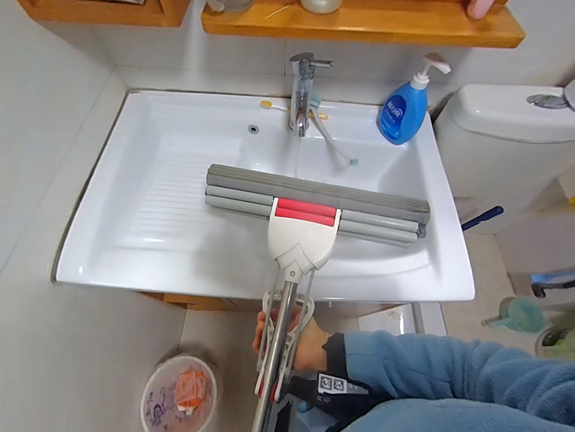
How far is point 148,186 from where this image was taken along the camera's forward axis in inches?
26.34

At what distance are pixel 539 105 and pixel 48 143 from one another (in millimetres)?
1049

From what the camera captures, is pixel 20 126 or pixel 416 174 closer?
pixel 20 126

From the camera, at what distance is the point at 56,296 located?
50.8 cm

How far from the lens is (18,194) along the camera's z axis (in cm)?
44.3

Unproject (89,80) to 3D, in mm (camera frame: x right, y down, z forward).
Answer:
(-443, -304, 580)

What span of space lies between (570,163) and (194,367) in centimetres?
151.5

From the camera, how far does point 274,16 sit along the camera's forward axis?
0.431 m

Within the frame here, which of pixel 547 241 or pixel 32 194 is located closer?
pixel 32 194

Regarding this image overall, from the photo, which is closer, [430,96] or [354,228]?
[354,228]

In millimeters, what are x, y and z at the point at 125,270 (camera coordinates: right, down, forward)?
(-332, 111, 529)

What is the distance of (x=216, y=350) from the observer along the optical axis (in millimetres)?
1168

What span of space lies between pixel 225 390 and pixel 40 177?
3.486 feet

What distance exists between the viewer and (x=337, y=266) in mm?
626

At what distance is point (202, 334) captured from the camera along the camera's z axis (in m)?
1.179

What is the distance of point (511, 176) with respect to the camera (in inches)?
43.45

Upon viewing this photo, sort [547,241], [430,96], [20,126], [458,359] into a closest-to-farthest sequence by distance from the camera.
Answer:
[458,359]
[20,126]
[430,96]
[547,241]

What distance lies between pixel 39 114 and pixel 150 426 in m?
0.959

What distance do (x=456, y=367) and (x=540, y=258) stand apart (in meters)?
1.440

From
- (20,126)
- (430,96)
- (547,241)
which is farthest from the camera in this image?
(547,241)

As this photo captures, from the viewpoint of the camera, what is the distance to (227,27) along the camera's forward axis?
0.432 meters

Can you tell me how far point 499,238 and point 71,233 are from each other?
182.5 centimetres

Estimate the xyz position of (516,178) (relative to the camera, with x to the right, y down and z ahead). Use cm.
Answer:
(96.7, -16.0, 109.0)
